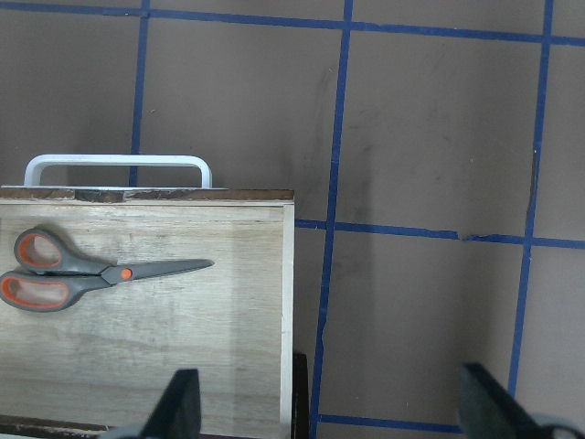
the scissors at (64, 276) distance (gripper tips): 332 millimetres
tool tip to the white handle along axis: 235 millimetres
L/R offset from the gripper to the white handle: 250 millimetres to the left
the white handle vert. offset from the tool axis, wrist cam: 85 millimetres up
